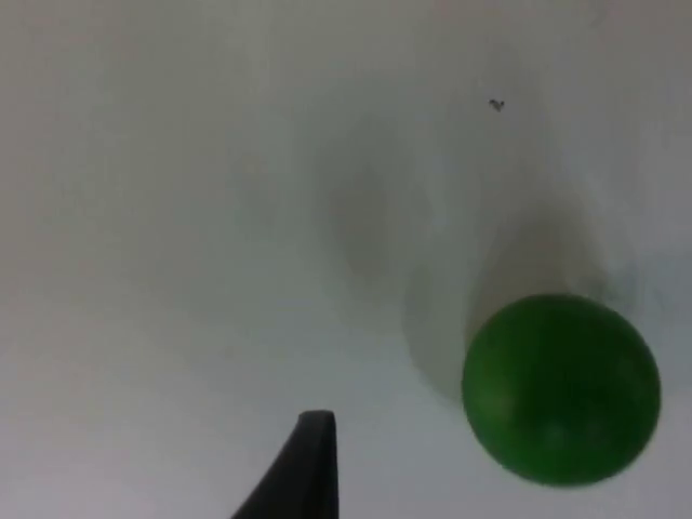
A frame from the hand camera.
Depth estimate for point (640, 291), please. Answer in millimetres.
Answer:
181 millimeters
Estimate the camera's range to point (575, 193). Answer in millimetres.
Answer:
176 millimeters
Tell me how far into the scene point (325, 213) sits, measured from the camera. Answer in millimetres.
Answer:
168 millimeters
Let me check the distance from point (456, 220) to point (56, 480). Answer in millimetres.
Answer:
120 millimeters
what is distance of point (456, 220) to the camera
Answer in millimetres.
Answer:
172 millimeters
